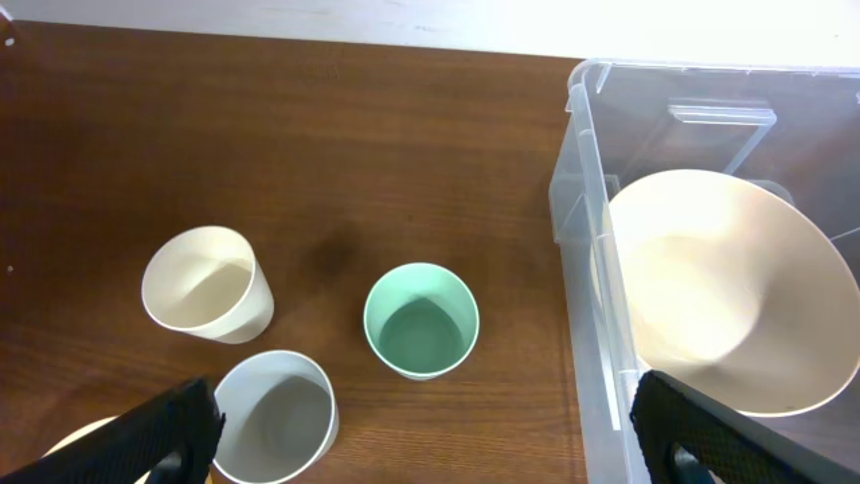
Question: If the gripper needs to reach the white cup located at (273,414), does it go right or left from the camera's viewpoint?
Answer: Left

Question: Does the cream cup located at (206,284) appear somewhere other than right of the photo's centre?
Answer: Yes

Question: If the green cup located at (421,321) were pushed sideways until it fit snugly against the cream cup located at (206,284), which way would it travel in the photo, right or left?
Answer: Left

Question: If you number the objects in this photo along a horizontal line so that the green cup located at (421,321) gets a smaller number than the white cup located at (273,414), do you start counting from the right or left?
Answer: Right

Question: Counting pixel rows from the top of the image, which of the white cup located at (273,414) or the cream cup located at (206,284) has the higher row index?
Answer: The white cup

